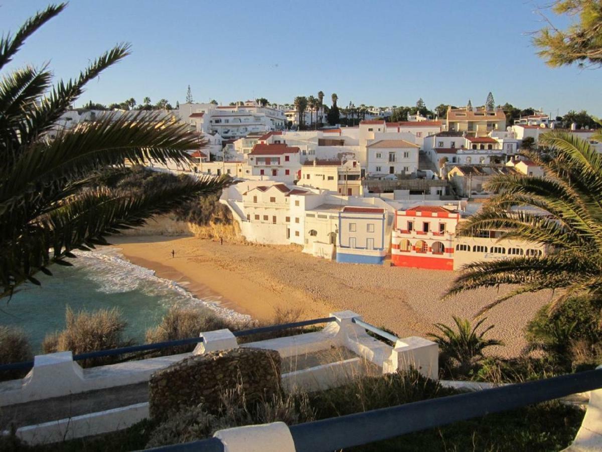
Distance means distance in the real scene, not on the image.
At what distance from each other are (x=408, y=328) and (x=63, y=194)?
18818 mm

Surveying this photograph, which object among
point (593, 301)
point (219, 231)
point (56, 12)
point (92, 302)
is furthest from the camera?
point (219, 231)

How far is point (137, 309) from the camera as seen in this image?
24.7m

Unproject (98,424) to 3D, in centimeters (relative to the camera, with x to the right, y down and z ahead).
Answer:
(-255, 250, 581)

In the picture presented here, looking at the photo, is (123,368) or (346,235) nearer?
(123,368)

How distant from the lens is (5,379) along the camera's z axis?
26.5 feet

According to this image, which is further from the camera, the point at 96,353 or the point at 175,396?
the point at 96,353

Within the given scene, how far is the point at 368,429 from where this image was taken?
1587 millimetres

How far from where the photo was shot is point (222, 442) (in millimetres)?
1541

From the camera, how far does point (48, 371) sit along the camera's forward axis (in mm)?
6738

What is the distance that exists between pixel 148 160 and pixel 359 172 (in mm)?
41741

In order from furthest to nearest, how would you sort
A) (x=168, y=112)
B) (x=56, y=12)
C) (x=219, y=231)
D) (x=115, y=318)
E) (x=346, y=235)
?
(x=219, y=231) → (x=346, y=235) → (x=115, y=318) → (x=56, y=12) → (x=168, y=112)

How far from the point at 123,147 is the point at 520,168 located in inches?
1839

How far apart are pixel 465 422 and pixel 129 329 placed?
18914mm

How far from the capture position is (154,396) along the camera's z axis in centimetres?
541

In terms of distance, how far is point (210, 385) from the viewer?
5375mm

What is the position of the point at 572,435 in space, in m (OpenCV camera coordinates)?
(2.40, 1.85, 4.09)

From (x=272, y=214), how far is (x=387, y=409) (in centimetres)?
3777

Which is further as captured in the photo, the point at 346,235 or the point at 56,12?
the point at 346,235

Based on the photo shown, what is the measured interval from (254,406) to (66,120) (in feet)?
11.7

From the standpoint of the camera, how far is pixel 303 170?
46.0m

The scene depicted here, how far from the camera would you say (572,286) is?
25.0 feet

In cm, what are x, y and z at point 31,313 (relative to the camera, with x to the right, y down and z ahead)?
(-1416, 457, 2427)
